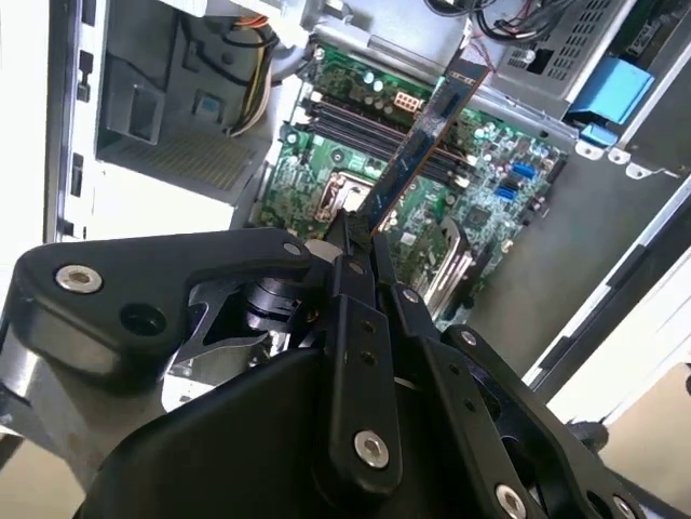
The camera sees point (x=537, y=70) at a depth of 28.6 cm.
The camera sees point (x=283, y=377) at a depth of 7.7 cm.
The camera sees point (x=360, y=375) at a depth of 7.6 cm.
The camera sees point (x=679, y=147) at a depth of 24.7 cm.
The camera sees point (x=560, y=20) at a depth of 27.5 cm.
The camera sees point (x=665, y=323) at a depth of 51.3 cm.
